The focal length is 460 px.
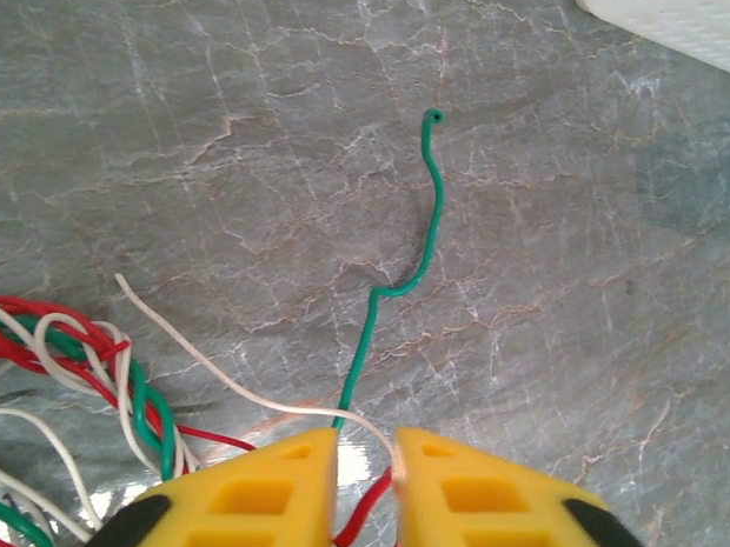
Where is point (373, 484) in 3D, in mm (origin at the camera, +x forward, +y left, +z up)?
(171, -3, -78)

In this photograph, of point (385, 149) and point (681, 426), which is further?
point (681, 426)

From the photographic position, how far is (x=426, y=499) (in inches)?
2.52

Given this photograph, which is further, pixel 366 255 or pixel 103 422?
pixel 366 255

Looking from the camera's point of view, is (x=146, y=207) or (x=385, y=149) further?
(x=385, y=149)

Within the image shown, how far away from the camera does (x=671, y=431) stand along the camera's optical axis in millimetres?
266

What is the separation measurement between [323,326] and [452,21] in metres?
0.125

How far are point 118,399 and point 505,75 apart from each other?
0.599 feet

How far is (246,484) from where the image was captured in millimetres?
71

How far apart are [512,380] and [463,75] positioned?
0.129 meters

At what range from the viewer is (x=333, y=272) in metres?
0.160

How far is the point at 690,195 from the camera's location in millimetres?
260

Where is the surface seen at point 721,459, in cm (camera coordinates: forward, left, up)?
(29.5, -22.7, -11.9)

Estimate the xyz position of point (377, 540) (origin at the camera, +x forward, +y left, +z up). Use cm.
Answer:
(17.5, -0.5, -10.2)

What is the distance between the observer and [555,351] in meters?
0.215

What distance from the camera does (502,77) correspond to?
0.624 feet

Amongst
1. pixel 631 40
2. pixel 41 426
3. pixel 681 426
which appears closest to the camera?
pixel 41 426

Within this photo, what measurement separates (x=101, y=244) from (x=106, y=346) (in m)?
0.028

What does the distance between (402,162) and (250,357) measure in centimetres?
8.7

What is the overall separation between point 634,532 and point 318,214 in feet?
0.826

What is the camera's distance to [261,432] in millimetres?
151

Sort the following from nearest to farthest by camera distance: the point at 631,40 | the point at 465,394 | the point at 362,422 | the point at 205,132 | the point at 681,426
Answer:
the point at 205,132 → the point at 362,422 → the point at 465,394 → the point at 631,40 → the point at 681,426

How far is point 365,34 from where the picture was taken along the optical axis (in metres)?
0.160
